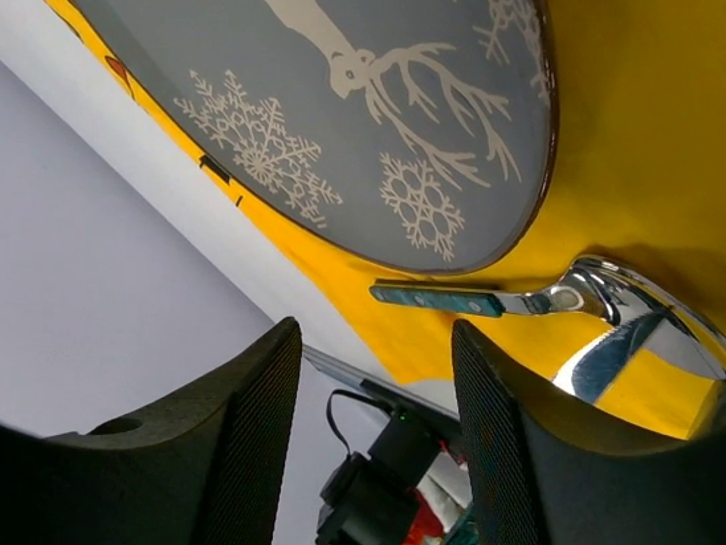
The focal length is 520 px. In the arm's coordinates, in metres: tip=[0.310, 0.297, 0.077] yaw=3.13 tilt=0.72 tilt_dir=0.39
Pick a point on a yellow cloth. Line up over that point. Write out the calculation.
Yellow cloth: pixel (680, 37)
Going straight down, the gripper lands at: (463, 217)
Offset right in the picture ≈ 0.025 m
Offset up in the picture ≈ 0.075 m
Picture right, in the arm's axes = (cos(yaw), sin(yaw)) = (cos(3.13), sin(3.13)) = (-1.000, 0.012)
Picture up, in the arm's axes = (-sin(yaw), cos(yaw)) = (-0.012, -1.000)
Move = offset right * picture right + offset up * picture up = 0.025 * (-1.000, 0.012) + 0.075 * (-0.012, -1.000) = (-0.026, -0.075) m
Target = tip + move = (0.310, 0.297) + (-0.026, -0.075) = (0.284, 0.222) m
Length of the move = sqrt((-0.026)^2 + (-0.075)^2) = 0.079 m
Already lined up (within 0.02 m)? 0.079 >= 0.02, so no
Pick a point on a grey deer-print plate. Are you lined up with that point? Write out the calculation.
Grey deer-print plate: pixel (368, 84)
Going straight down, the gripper lands at: (463, 217)
Offset right in the picture ≈ -0.043 m
Offset up in the picture ≈ 0.024 m
Picture right, in the arm's axes = (cos(yaw), sin(yaw)) = (cos(3.13), sin(3.13)) = (-1.000, 0.012)
Picture up, in the arm's axes = (-sin(yaw), cos(yaw)) = (-0.012, -1.000)
Move = offset right * picture right + offset up * picture up = -0.043 * (-1.000, 0.012) + 0.024 * (-0.012, -1.000) = (0.043, -0.025) m
Target = tip + move = (0.310, 0.297) + (0.043, -0.025) = (0.353, 0.272) m
Length of the move = sqrt(0.043^2 + (-0.025)^2) = 0.050 m
Lined up (within 0.02 m)? 0.050 >= 0.02, so no
